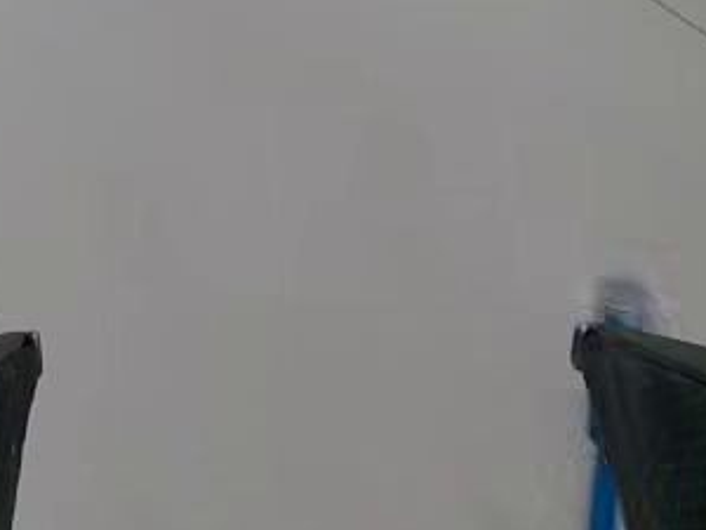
Taking pixel column 676, row 491 as the reference, pixel column 594, row 361 is farther away by 2.1cm.
Seen from the camera, of pixel column 638, row 363 and pixel column 645, row 302 the further one is pixel column 645, row 302.
From where the picture was taken, pixel column 617, row 269 is about 23.2cm away.
